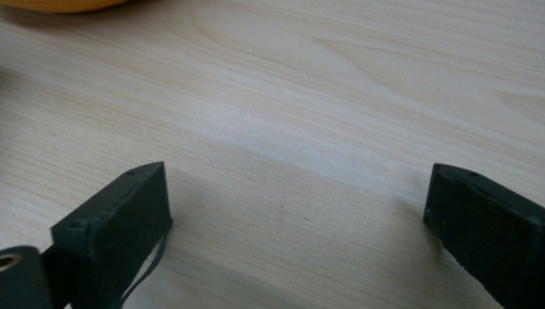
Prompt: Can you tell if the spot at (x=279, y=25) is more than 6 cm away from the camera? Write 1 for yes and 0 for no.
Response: 1

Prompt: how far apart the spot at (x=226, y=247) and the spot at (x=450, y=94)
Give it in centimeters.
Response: 11.6 cm

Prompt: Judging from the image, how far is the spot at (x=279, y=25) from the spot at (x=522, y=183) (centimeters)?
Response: 12.6 cm

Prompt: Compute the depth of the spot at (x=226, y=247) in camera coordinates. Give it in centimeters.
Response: 9.4 cm

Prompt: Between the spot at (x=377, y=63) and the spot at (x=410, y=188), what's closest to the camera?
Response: The spot at (x=410, y=188)

